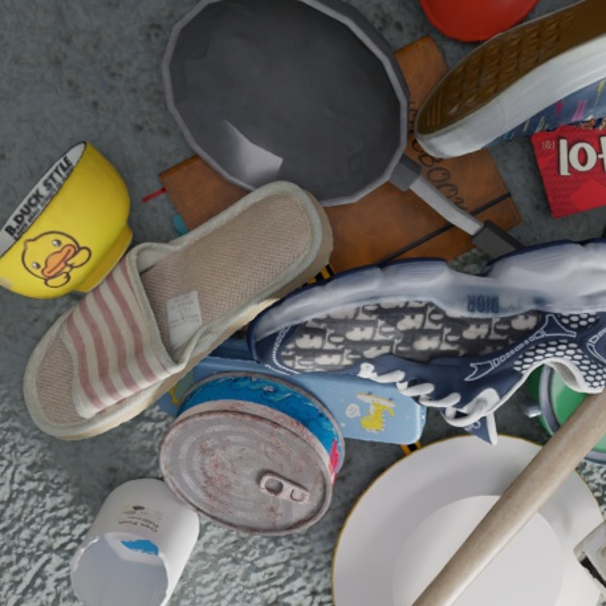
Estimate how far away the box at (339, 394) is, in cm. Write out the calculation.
Edges: (175, 386), (426, 418)
Physical size parallel to the image plane ≈ 18.8 cm
Apparent size = √((426 − 175)² + (418 − 386)²) = 253 px
Focal length ≈ 1220 px
Depth = focal length × physical size ÷ apparent size = 1220 × 18.8 ÷ 253 = 90.7 cm
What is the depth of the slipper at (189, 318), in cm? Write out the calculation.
Edges: (30, 418), (312, 195)
Physical size parallel to the image plane ≈ 25.6 cm
Apparent size = √((312 − 30)² + (418 − 195)²) = 360 px
Depth = focal length × physical size ÷ apparent size = 1220 × 25.6 ÷ 360 = 86.8 cm
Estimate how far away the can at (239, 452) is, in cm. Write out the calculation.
Edges: (158, 456), (343, 455)
Physical size parallel to the image plane ≈ 13.7 cm
Apparent size = √((343 − 158)² + (456 − 455)²) = 185 px
Depth = focal length × physical size ÷ apparent size = 1220 × 13.7 ÷ 185 = 90.3 cm
